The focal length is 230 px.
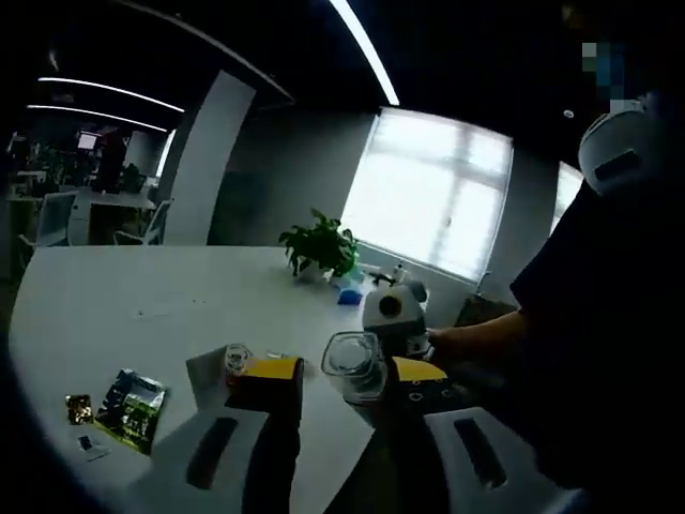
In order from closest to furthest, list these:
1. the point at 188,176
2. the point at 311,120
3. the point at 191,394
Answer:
the point at 191,394, the point at 188,176, the point at 311,120

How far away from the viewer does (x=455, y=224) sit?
225.4 centimetres

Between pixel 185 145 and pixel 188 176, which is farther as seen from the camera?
pixel 188 176

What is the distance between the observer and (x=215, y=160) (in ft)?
8.158

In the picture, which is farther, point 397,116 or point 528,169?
point 397,116

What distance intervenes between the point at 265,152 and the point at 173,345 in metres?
3.431

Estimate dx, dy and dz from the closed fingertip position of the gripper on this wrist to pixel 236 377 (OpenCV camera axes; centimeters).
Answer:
(-14.4, 10.9, 11.9)

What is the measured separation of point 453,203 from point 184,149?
10.696ft

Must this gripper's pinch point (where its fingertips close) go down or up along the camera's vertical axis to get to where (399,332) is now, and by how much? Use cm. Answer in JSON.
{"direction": "down", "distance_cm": 4.1}

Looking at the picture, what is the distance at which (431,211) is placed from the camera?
2351mm

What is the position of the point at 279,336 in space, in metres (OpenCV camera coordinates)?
(-0.189, 0.225, 0.592)

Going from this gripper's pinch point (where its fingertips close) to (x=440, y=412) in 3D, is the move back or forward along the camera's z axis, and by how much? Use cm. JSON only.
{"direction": "back", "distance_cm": 6.3}

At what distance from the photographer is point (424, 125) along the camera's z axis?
2318 mm

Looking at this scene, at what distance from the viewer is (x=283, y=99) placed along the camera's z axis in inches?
112.98

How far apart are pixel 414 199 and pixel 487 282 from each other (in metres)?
1.222

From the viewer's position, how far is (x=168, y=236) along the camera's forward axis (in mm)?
2266

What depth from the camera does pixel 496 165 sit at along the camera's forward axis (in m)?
2.011

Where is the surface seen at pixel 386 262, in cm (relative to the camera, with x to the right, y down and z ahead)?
(45.5, 6.8, 254.8)

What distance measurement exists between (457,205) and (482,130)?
3.321 ft

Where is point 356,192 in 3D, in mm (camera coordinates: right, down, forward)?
(124, -787, 2688)

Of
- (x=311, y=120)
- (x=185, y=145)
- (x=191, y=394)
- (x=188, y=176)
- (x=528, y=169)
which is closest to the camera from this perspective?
(x=191, y=394)

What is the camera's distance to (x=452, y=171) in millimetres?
2230

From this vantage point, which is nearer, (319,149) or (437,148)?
(437,148)

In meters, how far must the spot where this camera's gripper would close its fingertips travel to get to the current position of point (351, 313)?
0.827

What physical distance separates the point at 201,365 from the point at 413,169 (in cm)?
265.6

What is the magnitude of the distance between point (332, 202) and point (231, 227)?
6.071 ft

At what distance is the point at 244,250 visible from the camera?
4.346ft
